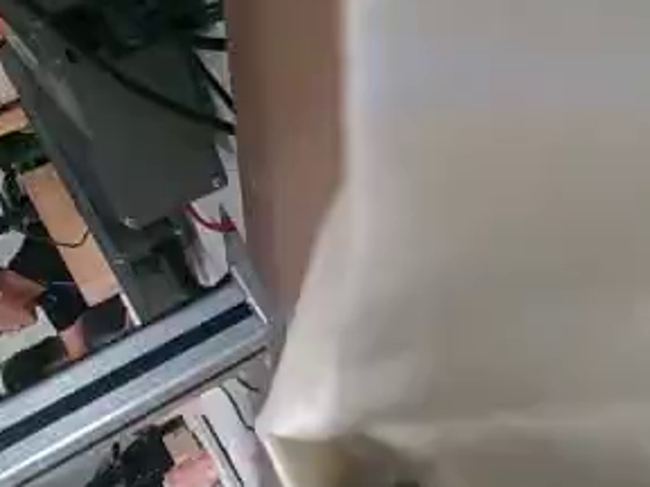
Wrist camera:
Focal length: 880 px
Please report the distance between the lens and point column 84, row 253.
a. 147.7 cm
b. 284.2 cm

a

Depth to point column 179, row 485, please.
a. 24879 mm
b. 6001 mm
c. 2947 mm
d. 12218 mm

c

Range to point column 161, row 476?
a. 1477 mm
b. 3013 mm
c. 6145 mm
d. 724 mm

b

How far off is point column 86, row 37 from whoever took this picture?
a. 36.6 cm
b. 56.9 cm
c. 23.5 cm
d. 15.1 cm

a

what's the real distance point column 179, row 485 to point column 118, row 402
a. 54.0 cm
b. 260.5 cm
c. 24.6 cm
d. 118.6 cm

b

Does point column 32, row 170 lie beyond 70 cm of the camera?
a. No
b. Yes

b

